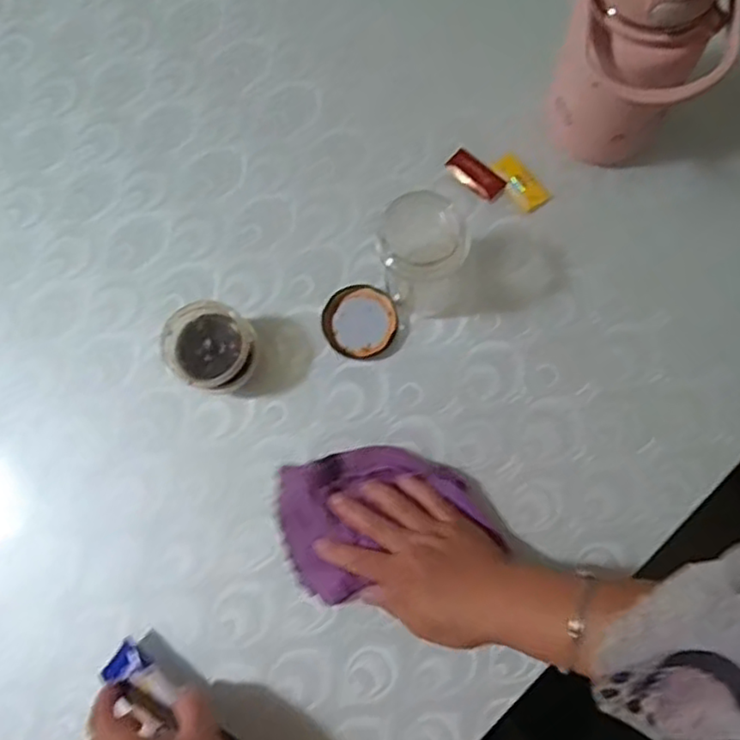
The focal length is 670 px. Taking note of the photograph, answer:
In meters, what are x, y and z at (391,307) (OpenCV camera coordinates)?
(0.019, -0.054, 0.576)

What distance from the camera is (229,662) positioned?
21.08 inches

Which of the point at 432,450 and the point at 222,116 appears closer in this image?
the point at 432,450

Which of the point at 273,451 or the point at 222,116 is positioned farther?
the point at 222,116

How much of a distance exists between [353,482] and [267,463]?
3.07 inches

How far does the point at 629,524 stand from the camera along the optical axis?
52.5cm

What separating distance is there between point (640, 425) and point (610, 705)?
227mm

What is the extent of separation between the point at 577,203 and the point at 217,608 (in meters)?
0.468

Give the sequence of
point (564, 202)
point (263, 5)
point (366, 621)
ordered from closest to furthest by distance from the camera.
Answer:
1. point (366, 621)
2. point (564, 202)
3. point (263, 5)

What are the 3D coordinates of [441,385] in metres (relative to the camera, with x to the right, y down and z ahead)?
(0.062, 0.014, 0.569)

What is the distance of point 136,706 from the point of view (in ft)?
1.670

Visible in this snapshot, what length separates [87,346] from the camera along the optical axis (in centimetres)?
60.5

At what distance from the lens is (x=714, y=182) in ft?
1.919

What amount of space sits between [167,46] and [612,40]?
421 mm

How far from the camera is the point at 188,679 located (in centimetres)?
52.8

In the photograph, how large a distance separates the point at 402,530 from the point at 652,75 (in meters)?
0.375

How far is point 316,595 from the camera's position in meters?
0.534

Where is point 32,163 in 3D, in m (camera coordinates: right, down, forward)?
(-0.316, -0.193, 0.640)

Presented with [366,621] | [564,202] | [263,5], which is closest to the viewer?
[366,621]

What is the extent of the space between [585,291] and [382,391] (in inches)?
7.81

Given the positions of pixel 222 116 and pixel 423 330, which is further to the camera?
pixel 222 116

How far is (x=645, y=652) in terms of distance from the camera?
1.180ft

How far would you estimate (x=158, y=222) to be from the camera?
24.49 inches
